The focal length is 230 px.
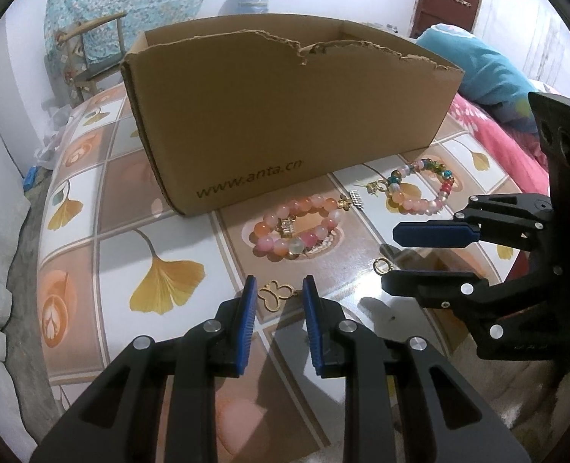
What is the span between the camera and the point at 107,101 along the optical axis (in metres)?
0.272

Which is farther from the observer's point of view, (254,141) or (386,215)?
(386,215)

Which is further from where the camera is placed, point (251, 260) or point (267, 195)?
point (267, 195)

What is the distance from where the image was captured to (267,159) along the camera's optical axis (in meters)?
0.144

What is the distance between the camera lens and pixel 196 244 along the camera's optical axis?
0.473 ft

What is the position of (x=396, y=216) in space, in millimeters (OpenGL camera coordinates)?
(89, 11, -171)

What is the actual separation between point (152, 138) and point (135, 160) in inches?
4.91

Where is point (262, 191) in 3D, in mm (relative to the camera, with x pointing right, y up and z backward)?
(-16, 29, -168)

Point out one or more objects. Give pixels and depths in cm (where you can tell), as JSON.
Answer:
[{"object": "cardboard box", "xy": [287, 135], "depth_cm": 13.4}, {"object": "pink bead bracelet", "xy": [298, 227]}, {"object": "gold butterfly charm", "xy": [276, 294], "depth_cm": 13.0}, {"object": "ginkgo-leaf tablecloth", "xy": [164, 276], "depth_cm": 12.9}, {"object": "wooden chair", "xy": [92, 48]}]

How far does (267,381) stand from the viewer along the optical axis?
0.102m

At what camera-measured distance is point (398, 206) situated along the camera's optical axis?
7.00 inches

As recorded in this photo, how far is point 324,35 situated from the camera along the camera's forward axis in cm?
26.1

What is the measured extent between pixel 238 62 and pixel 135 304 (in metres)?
0.142

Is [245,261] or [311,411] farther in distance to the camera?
[245,261]

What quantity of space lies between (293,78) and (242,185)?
78 mm

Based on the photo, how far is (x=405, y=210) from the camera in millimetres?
176

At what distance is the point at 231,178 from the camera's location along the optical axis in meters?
0.143

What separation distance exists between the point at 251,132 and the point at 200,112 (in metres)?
0.033
